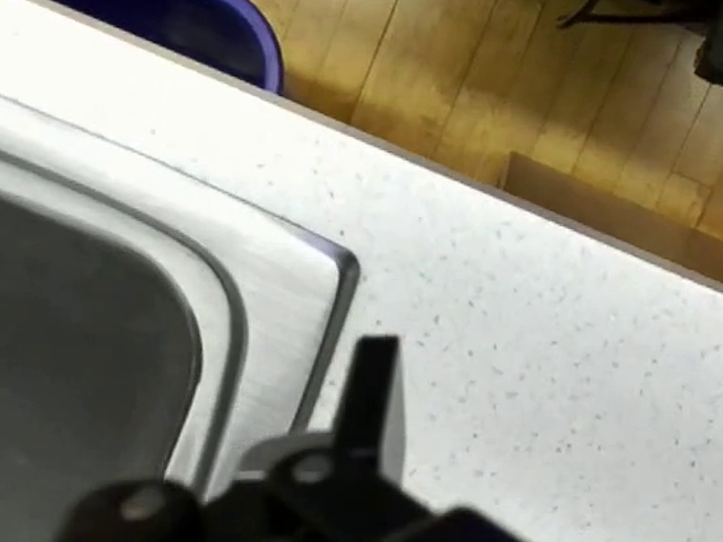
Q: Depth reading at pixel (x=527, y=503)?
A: 403 mm
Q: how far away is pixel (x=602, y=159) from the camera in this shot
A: 1191 mm
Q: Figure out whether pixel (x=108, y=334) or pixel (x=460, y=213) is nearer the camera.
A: pixel (x=460, y=213)
